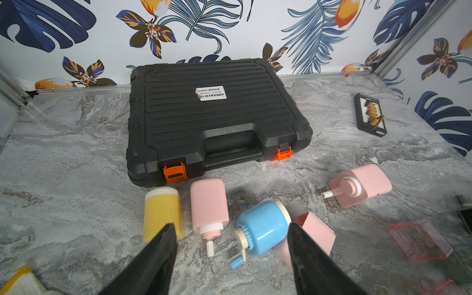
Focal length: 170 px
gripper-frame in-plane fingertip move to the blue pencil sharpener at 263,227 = 0.043 m right, then 0.119 m down
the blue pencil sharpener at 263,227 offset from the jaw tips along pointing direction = 0.092 m
